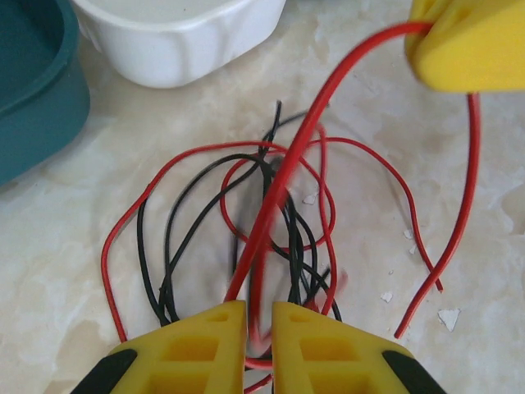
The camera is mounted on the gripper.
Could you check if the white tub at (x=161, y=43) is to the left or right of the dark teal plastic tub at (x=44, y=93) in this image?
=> right
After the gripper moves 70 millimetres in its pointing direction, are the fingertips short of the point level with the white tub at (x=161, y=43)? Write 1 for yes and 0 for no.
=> 1
